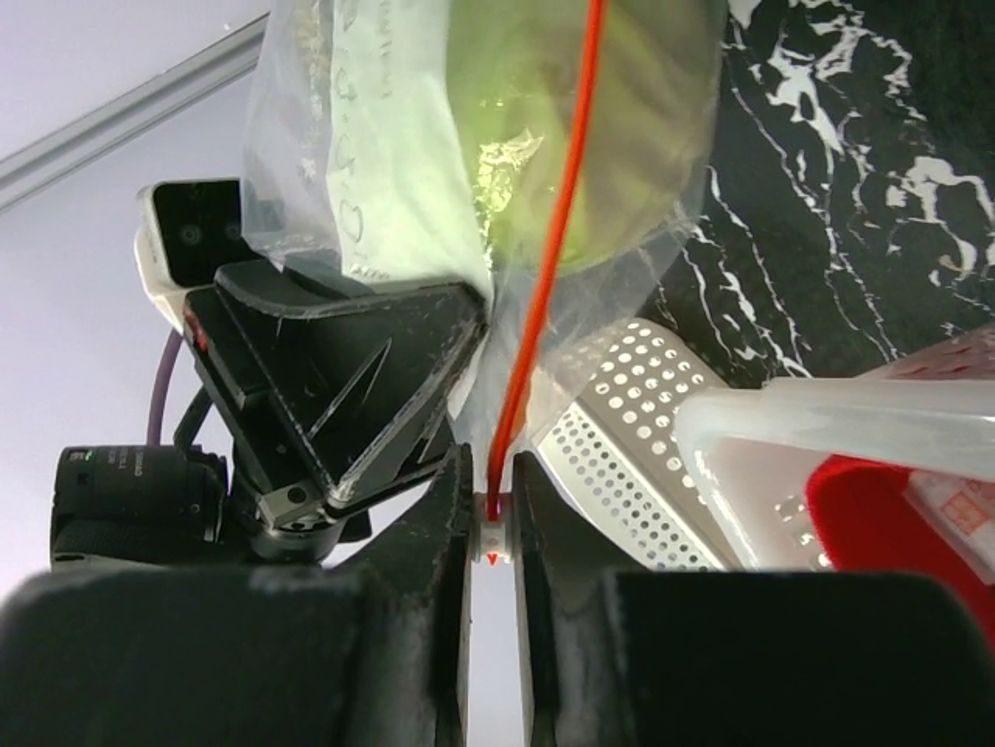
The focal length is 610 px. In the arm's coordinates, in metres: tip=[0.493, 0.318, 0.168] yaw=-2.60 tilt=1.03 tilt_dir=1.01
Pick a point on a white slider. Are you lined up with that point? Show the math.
White slider: at (495, 537)
Where the gripper would land, going straight down: (938, 158)
Offset right in the picture ≈ 0.016 m (measured in the arm's xy plane; from this camera angle, the point appears left of the landing spot)
Offset up in the picture ≈ 0.015 m (measured in the arm's xy plane; from this camera angle, the point appears below the landing spot)
Picture right, in the arm's axes = (cos(yaw), sin(yaw)) = (cos(-2.60), sin(-2.60)) = (-0.857, -0.516)
Picture up, in the arm's axes = (-sin(yaw), cos(yaw)) = (0.516, -0.857)
Move = offset right × picture right + offset up × picture up = 0.016 × (-0.857, -0.516) + 0.015 × (0.516, -0.857) = (-0.006, -0.021) m
New position = tip + move = (0.493, 0.318) + (-0.006, -0.021) = (0.487, 0.297) m
Distance to move = √((-0.006)² + (-0.021)²) = 0.022 m
Lined up (within 0.02 m)? 0.022 ≥ 0.02, so no
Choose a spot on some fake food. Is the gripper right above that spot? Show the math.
Fake food: at (513, 142)
Where the gripper would land, going straight down: (938, 158)
Offset right in the picture ≈ -0.052 m
Offset up in the picture ≈ 0.035 m
Picture right, in the arm's axes = (cos(yaw), sin(yaw)) = (cos(-2.60), sin(-2.60)) = (-0.857, -0.516)
Picture up, in the arm's axes = (-sin(yaw), cos(yaw)) = (0.516, -0.857)
Move = offset right × picture right + offset up × picture up = -0.052 × (-0.857, -0.516) + 0.035 × (0.516, -0.857) = (0.063, -0.003) m
New position = tip + move = (0.493, 0.318) + (0.063, -0.003) = (0.556, 0.315) m
Distance to move = √(0.063² + (-0.003)²) = 0.063 m
Lined up (within 0.02 m)? 0.063 ≥ 0.02, so no
